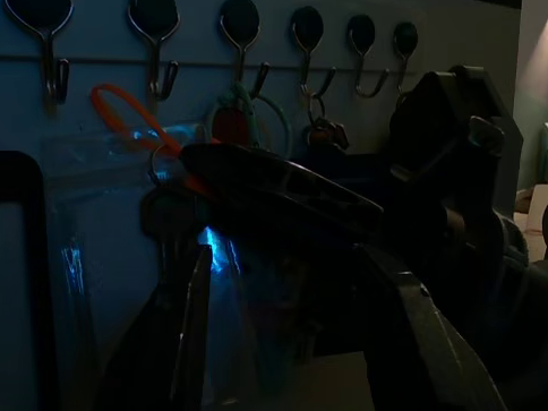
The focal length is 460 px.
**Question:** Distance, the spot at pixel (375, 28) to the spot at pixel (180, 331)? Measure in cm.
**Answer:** About 24.4 cm

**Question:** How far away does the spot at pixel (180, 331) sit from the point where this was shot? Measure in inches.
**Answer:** About 3.0 in

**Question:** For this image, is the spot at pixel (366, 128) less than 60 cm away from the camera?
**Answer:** Yes

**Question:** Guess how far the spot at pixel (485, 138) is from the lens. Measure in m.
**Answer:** About 0.142 m

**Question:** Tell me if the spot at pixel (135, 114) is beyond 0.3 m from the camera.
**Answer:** No

